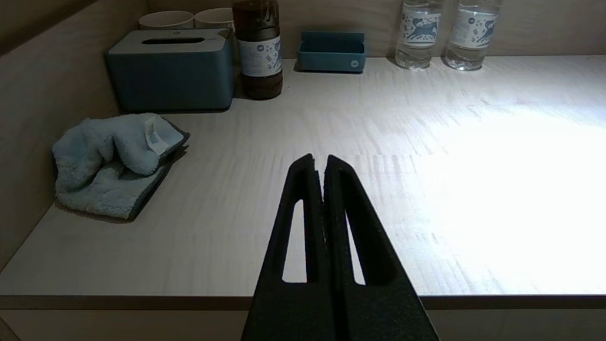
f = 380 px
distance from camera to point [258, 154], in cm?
46.3
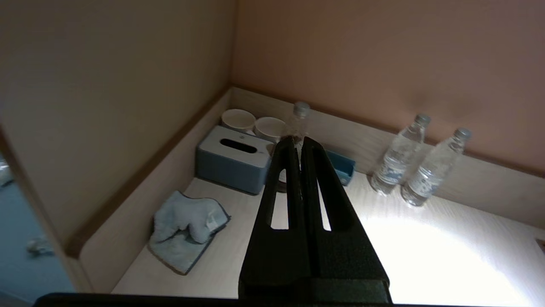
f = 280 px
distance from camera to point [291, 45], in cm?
64.2
